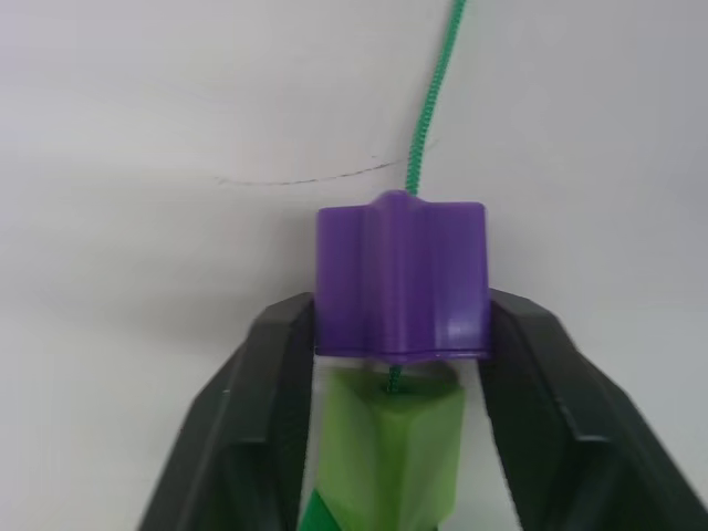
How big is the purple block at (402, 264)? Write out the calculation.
Real span ≈ 3.1 cm
Endpoints: (402, 191), (402, 363)
Apparent span = 363 − 191 = 172 px
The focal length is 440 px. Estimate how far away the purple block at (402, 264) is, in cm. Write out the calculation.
Distance = focal length × real span / apparent span = 440 × 3.1 / 172 = 7.9 cm
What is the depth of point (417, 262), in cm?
8.1
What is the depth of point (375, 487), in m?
0.084
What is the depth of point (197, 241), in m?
0.110
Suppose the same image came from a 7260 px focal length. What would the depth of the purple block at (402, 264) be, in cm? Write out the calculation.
Distance = focal length × real span / apparent span = 7260 × 3.1 / 172 = 130.8 cm
